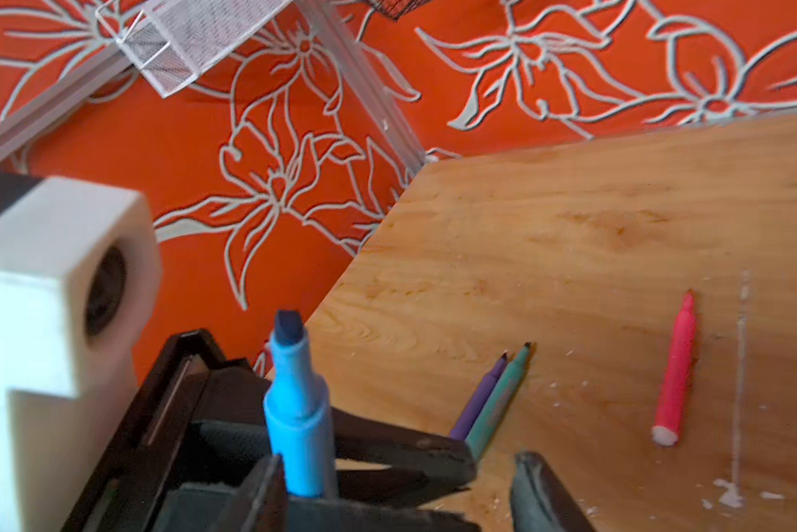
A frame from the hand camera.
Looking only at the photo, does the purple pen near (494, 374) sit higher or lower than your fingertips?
higher
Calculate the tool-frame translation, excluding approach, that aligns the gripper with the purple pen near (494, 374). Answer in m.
right by 0.091, down by 0.242
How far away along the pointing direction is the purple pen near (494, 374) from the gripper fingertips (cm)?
26.6
